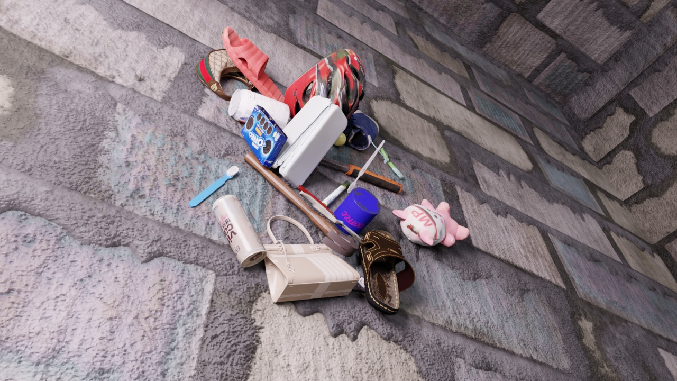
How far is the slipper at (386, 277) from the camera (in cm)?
106.2
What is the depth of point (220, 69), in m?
1.218
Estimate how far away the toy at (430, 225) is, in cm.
128.1
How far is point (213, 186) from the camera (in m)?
0.976
